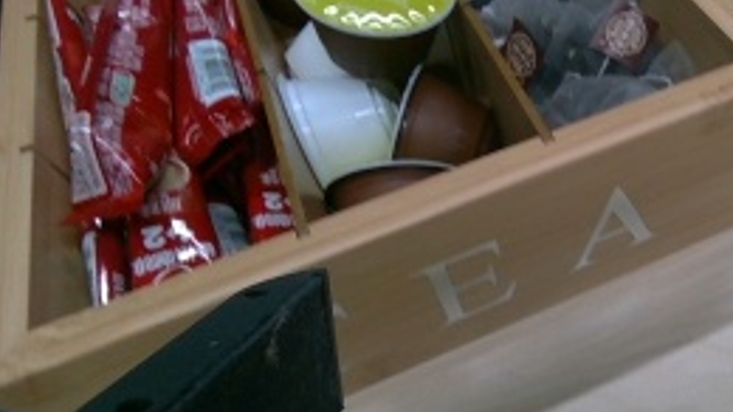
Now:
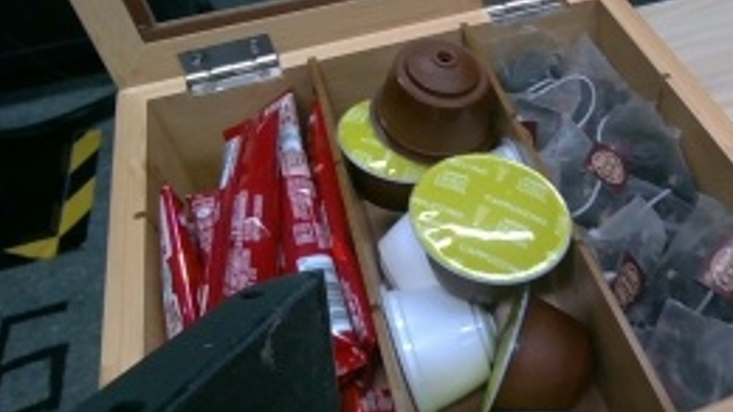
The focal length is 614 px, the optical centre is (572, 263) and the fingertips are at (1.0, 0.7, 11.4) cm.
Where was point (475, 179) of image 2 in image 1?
out of view
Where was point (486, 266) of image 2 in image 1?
[367, 23]
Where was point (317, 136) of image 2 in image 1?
out of view
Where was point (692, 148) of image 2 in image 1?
out of view
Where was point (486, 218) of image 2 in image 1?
out of view
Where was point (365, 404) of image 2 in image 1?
[265, 178]
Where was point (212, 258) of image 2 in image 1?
[96, 36]
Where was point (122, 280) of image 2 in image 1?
[13, 74]
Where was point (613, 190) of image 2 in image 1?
out of view
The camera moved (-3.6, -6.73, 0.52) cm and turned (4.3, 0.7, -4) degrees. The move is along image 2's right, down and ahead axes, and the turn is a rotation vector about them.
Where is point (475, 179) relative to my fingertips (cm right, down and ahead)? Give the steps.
In image 1: out of view, so can't triangulate
Estimated depth ≈ 20.9 cm
Right of the camera = (x - centre x) × depth / focal length = (475 - 572) × 20.9 / 614 = -3.3 cm
Down from the camera = (y - centre y) × depth / focal length = (179 - 263) × 20.9 / 614 = -2.9 cm
From the fingertips = (right, down, depth) - fingertips = (-3.3, -2.9, 20.9) - (1.0, 0.7, 11.4) = (-4.3, -3.6, 9.5) cm
Between the fingers? no
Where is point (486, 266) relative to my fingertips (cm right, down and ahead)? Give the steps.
In image 1: (367, 23)
Lens distortion: small
Corrected for the turn = (367, 23) rotated by (-4.3, -0.7, 4) degrees = (380, 60)
Disparity in y = 60 - 266 = -206 px
Pixels from centre = 60 - 263 = -203 px
Depth = (focal length × move down - pixels from centre × move ahead) / disparity = (614 × (-6.73) - (-203) × 0.52) / (-206) = (-4132.22 - (-105.56)) / (-206) = -4026.66 / (-206) = 19.5 cm
Right of the camera = (x - centre x) × depth / focal length = (486 - 572) × 19.5 / 614 = -2.7 cm
Down from the camera = (y - centre y) × depth / focal length = (266 - 263) × 19.5 / 614 = 0.1 cm
From the fingertips = (right, down, depth) - fingertips = (-2.7, 0.1, 19.5) - (1.0, 0.7, 11.4) = (-3.7, -0.6, 8.1) cm
Between the fingers? no
